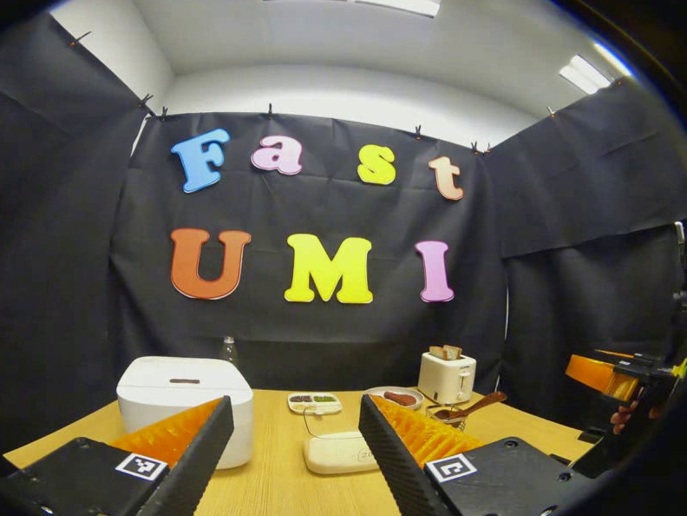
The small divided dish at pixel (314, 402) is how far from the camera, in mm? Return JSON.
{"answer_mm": 684}
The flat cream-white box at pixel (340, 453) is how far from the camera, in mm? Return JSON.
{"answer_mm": 382}
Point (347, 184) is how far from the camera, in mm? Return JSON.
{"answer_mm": 1123}
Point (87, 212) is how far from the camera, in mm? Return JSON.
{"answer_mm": 643}
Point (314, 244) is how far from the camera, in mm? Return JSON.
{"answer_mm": 1045}
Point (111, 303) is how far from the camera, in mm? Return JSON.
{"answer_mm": 741}
